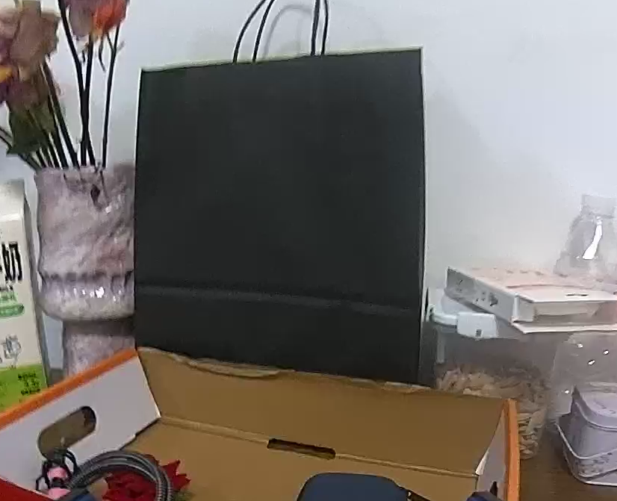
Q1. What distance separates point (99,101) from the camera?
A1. 0.592 meters

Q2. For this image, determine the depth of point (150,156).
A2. 0.467 meters

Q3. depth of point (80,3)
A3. 0.382 meters

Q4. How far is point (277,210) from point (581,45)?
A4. 0.332 meters

